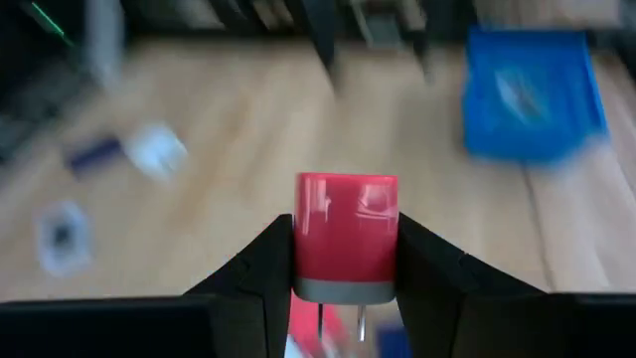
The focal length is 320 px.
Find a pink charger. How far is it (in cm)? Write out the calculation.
Location: (348, 212)
Opposite edges: (295, 254), (394, 258)
Size in pixels = √((394 − 295)² + (258 − 254)²) = 99 px
Physical size ≈ 2.6 cm
Depth = focal length × physical size ÷ size in pixels = 320 × 2.6 ÷ 99 = 8.4 cm
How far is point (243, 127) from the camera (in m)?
0.415
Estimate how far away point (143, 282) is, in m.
0.289
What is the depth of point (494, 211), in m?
0.297
